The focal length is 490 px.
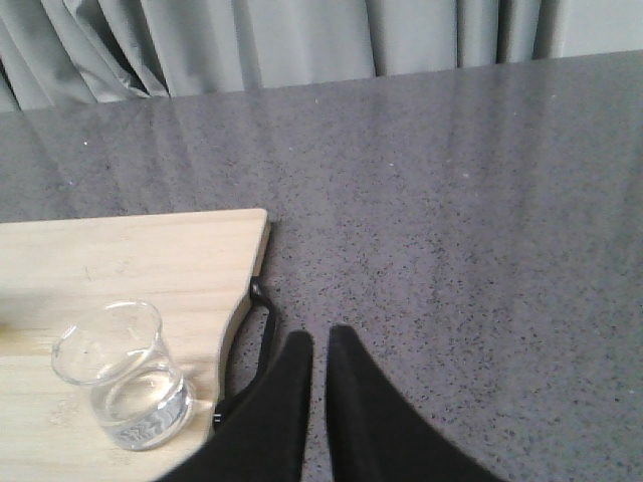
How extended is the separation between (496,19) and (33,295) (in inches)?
23.68

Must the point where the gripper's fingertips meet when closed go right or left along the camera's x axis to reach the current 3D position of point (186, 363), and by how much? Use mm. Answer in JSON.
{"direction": "left", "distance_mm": 81}

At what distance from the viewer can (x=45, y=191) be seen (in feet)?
1.685

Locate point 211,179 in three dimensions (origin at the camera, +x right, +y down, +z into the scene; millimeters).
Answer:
(-114, -51, 495)

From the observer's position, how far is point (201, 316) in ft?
1.032

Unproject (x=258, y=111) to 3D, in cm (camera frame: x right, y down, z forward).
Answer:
(-8.4, -14.9, 62.1)

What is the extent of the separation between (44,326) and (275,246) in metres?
0.167

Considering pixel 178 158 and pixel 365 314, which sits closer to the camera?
pixel 365 314

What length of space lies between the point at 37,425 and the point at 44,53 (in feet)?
1.893

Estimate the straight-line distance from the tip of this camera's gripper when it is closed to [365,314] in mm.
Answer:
210

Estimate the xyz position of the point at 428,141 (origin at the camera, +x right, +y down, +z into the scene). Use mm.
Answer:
(106, -92, 507)

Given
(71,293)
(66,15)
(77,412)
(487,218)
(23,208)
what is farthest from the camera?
(66,15)

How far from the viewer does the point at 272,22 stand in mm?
651

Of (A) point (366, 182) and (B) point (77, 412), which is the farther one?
(A) point (366, 182)

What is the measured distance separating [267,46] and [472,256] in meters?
0.452

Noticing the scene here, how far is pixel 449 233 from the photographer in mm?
383

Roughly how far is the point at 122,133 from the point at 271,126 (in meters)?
0.191

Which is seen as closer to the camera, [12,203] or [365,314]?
[365,314]

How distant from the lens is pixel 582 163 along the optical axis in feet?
1.444

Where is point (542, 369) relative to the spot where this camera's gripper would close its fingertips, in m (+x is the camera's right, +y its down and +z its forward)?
(0.120, 0.046, 0.160)

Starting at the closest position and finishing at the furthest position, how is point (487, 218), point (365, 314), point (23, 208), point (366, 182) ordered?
point (365, 314) → point (487, 218) → point (366, 182) → point (23, 208)

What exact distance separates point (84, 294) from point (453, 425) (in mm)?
331

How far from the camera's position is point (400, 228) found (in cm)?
39.5

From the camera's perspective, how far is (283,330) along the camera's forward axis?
0.321 meters

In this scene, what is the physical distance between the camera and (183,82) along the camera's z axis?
0.689 meters

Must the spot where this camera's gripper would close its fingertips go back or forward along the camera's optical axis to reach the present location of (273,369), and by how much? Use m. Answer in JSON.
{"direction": "back", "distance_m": 0.029}

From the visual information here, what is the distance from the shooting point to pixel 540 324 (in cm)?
30.2
